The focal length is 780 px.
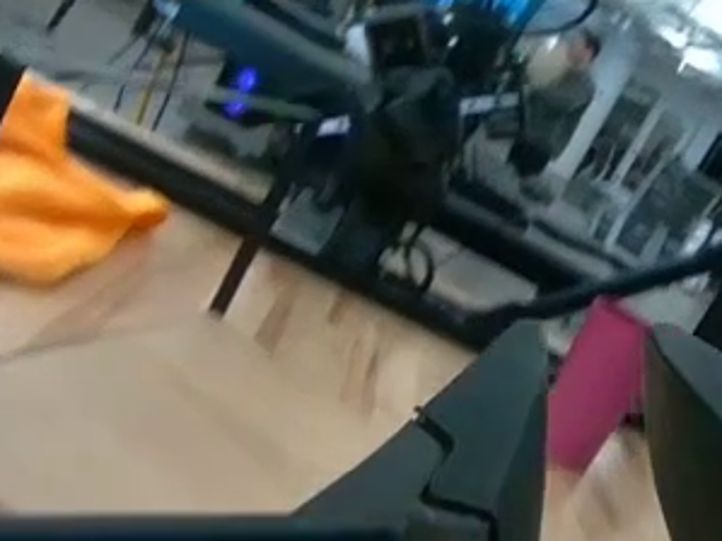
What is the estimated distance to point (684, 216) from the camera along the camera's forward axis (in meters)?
4.312

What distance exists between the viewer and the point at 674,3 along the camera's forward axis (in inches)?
184.51

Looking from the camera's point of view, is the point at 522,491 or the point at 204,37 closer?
the point at 522,491

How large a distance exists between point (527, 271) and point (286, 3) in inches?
22.00

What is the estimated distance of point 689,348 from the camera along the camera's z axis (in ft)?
0.287

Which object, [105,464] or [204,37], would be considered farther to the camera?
[204,37]

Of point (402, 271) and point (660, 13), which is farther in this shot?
point (660, 13)

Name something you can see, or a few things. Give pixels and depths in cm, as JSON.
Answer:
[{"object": "magenta cup", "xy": [597, 377], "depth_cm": 62.3}]

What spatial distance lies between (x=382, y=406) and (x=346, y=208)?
232mm

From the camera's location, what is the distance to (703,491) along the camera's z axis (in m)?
0.074

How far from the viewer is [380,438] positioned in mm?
443

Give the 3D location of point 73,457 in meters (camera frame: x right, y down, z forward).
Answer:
(-0.106, 0.070, 0.331)

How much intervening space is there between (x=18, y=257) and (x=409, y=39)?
0.996 feet

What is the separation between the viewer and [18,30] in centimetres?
435.5

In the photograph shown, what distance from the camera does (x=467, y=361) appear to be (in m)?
0.780

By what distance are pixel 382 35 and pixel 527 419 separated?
56.9cm

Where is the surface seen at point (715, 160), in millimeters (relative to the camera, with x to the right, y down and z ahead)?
(2157, -665, 4436)

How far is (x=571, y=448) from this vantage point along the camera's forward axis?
63.3cm
